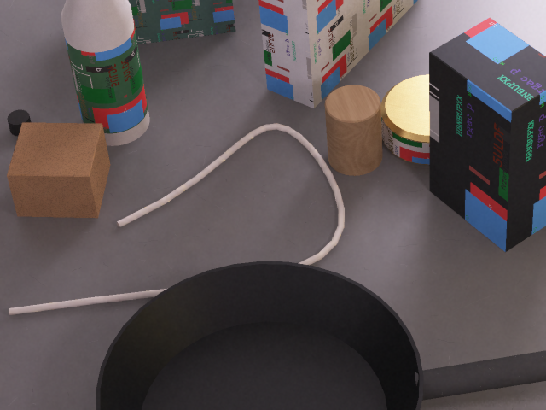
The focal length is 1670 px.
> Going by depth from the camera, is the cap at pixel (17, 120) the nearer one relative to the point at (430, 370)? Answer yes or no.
no
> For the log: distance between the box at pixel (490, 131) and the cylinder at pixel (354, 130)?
approx. 0.15 metres
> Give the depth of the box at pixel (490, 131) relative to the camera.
approx. 1.28 metres
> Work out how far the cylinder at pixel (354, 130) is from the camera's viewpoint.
approx. 1.38 metres
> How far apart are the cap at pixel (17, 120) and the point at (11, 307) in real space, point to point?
approx. 0.21 metres
